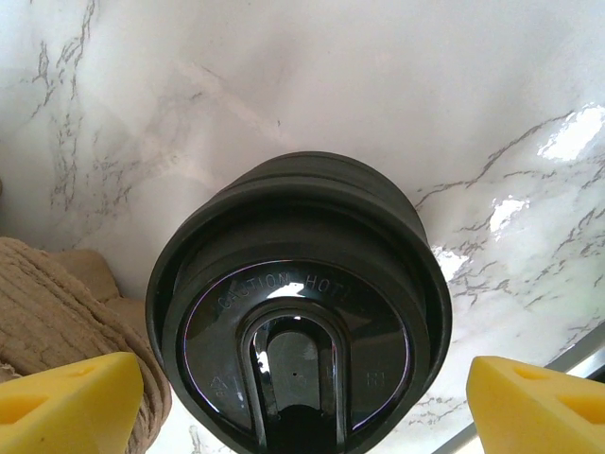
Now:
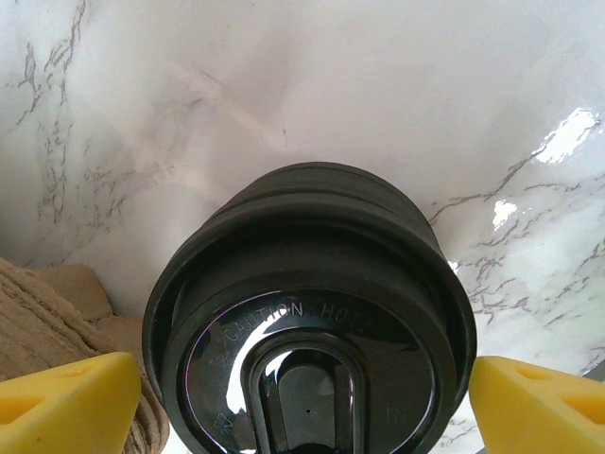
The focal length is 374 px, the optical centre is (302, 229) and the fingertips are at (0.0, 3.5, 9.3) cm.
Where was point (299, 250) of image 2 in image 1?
[286, 226]
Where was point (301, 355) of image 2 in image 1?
[288, 321]
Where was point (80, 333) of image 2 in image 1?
[90, 308]
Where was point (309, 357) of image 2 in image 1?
[295, 324]
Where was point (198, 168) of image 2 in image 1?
[198, 158]
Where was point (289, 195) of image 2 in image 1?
[281, 178]
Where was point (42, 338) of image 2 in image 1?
[55, 311]
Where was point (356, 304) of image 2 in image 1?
[338, 275]
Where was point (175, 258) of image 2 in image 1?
[176, 235]
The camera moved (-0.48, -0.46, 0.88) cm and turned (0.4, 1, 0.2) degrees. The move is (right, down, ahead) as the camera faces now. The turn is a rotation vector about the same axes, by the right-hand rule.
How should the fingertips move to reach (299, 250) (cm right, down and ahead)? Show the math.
Match in image 1: (286, 226)
Lens distortion: small
Corrected for the turn = (286, 226) rotated by (-0.4, -1, -0.2) degrees = (279, 229)
Parallax in y = 229 - 250 = -21 px
Pixels from centre = 229 - 229 = 0 px
Depth = (focal length * move down - pixels from centre * move ahead) / parallax = (374 * (-0.46) - 0 * 0.88) / (-21) = (-172.04 - 0) / (-21) = -172.04 / (-21) = 8.2 cm
Right of the camera = (x - centre x) * depth / focal length = (299 - 302) * 8.2 / 374 = -0.1 cm
Down from the camera = (y - centre y) * depth / focal length = (250 - 229) * 8.2 / 374 = 0.5 cm
Offset = (right, down, depth) - fingertips = (-0.1, 0.5, 8.2) - (0.0, 3.5, 9.3) = (-0.1, -3.0, -1.1) cm
Is that point where the fingertips would close? no
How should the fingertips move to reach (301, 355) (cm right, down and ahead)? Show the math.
Match in image 1: (288, 321)
Lens distortion: small
Corrected for the turn = (288, 321) rotated by (-0.4, -1, -0.2) degrees = (282, 324)
Parallax in y = 324 - 355 = -31 px
Pixels from centre = 324 - 229 = 95 px
Depth = (focal length * move down - pixels from centre * move ahead) / parallax = (374 * (-0.46) - 95 * 0.88) / (-31) = (-172.04 - 83.6) / (-31) = -255.64 / (-31) = 8.2 cm
Right of the camera = (x - centre x) * depth / focal length = (301 - 302) * 8.2 / 374 = 0.0 cm
Down from the camera = (y - centre y) * depth / focal length = (355 - 229) * 8.2 / 374 = 2.8 cm
Offset = (right, down, depth) - fingertips = (0.0, 2.8, 8.2) - (0.0, 3.5, 9.3) = (0.0, -0.7, -1.1) cm
Is that point where the fingertips would close? maybe
